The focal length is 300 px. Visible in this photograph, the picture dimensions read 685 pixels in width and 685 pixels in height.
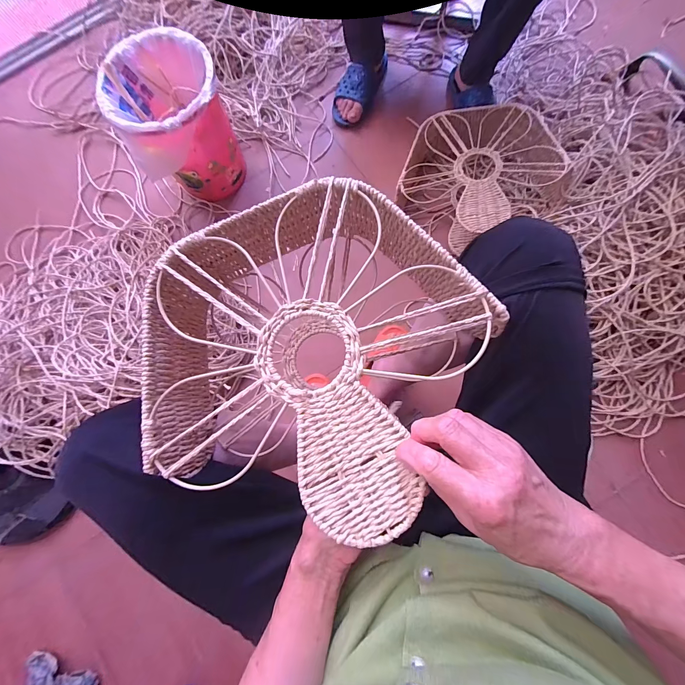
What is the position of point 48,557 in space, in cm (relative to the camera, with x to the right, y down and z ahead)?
(-68.5, 50.1, 69.0)

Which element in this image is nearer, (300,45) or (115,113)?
(115,113)

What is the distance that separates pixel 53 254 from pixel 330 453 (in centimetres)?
96.6

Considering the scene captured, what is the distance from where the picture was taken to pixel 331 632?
27.8cm

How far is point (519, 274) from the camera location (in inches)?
11.29

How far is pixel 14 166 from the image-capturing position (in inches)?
36.08

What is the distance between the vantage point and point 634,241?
0.63 metres

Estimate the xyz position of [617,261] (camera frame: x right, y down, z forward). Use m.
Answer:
(0.580, -0.170, 0.623)

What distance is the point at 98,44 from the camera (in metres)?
0.89

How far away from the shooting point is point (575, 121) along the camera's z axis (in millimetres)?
710

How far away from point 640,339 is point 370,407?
728mm

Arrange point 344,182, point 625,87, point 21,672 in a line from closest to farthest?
point 344,182
point 21,672
point 625,87

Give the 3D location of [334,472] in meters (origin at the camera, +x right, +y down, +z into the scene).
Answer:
(-0.007, 0.118, 0.268)

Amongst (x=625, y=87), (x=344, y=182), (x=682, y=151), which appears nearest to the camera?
(x=344, y=182)

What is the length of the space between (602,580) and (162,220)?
1043 millimetres

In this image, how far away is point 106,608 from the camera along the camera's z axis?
708 millimetres

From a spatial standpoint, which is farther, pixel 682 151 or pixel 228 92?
pixel 228 92

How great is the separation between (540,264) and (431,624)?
0.32 metres

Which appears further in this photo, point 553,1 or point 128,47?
point 553,1

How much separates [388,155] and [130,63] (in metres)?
0.62

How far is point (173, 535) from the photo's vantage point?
0.29 metres

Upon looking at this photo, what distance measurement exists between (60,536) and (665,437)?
1429 millimetres

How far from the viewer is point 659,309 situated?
62.1 centimetres
